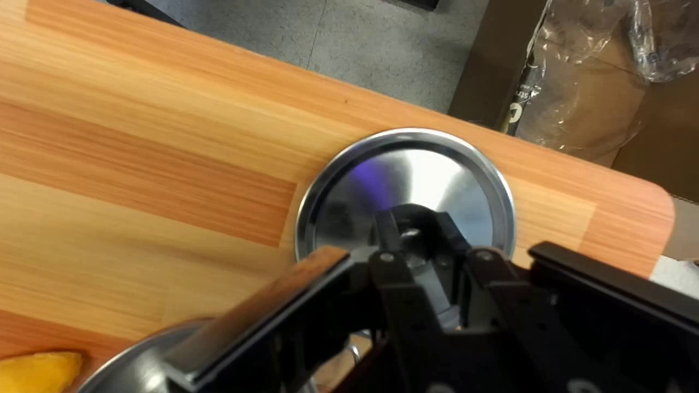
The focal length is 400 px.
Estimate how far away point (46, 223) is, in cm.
17.0
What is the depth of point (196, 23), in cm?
69.9
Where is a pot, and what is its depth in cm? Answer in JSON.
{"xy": [136, 363], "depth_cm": 16.9}
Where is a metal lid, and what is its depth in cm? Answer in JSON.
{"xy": [407, 174], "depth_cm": 17.3}
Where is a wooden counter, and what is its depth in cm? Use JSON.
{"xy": [125, 136], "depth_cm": 16.5}
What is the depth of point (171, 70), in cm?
16.1
